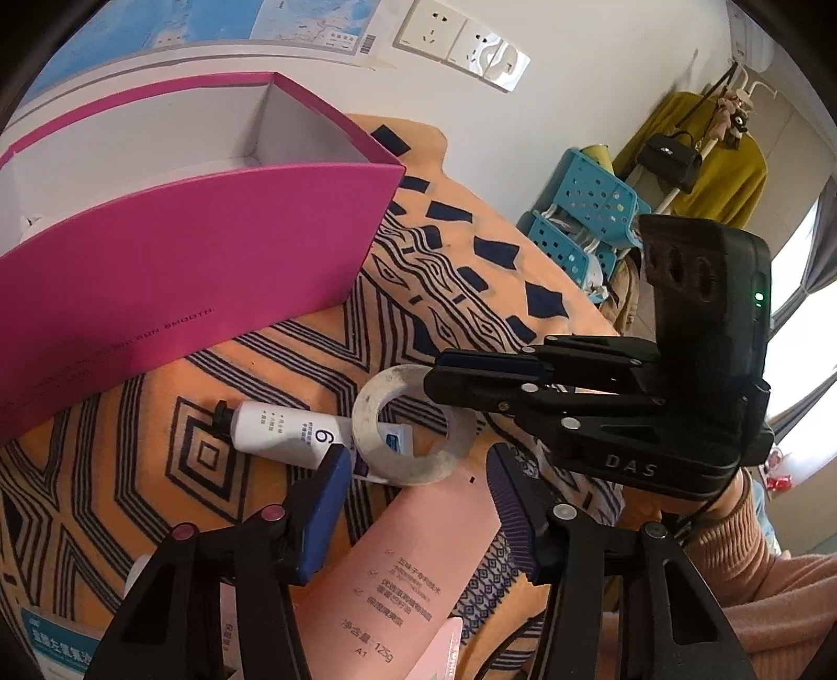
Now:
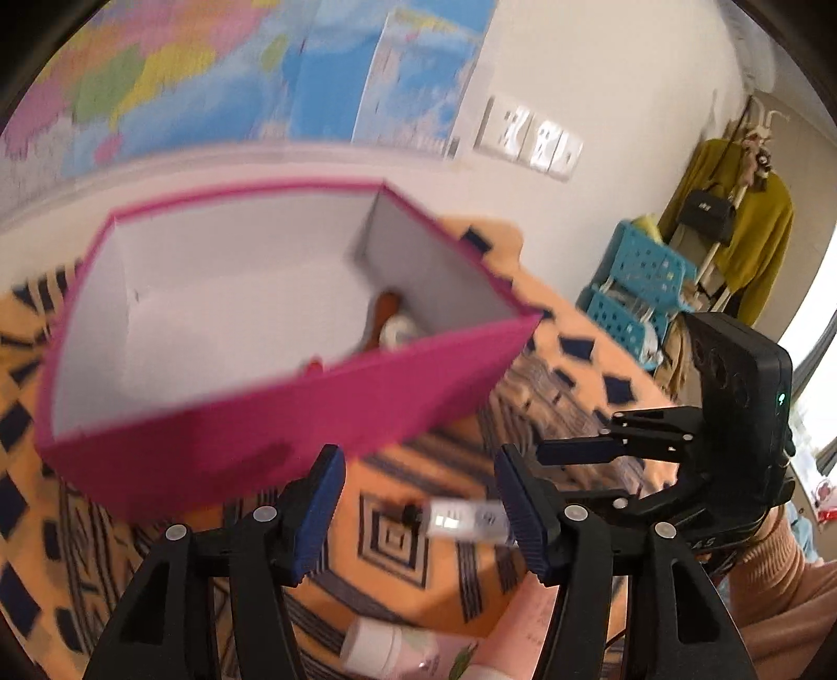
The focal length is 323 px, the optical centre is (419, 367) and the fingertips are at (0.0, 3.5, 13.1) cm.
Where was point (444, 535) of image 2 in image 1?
[263, 453]
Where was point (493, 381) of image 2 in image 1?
[361, 259]
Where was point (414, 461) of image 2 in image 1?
[248, 355]
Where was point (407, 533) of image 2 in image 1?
[223, 450]
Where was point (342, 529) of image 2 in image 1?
[152, 441]
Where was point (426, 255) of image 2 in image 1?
[300, 131]
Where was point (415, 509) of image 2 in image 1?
[229, 416]
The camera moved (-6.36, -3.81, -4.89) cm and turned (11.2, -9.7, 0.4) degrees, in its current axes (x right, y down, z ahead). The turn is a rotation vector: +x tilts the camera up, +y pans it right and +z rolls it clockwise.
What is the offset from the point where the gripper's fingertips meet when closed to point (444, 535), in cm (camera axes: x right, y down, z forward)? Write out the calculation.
Same point in image 1: (263, 453)
Lens distortion: too large to triangulate
Depth by eye ≈ 17.6 cm
Right of the camera ≈ 1.5 cm
Down from the camera ≈ 10.1 cm
Offset = (right, down, depth) − fingertips = (1.5, 10.1, 17.6) − (0.0, 3.5, 13.1) = (1.5, 6.6, 4.5) cm
If I closed now, would that point be between the fingertips? no
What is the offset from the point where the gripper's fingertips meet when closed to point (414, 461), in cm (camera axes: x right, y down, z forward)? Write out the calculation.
Same point in image 1: (248, 355)
Lens distortion: too large to triangulate
Depth by eye ≈ 22.5 cm
Right of the camera ≈ -0.4 cm
Down from the camera ≈ 6.7 cm
Offset = (right, down, depth) − fingertips = (-0.4, 6.7, 22.5) − (0.0, 3.5, 13.1) = (-0.4, 3.2, 9.4) cm
If I closed now, would that point be between the fingertips? no
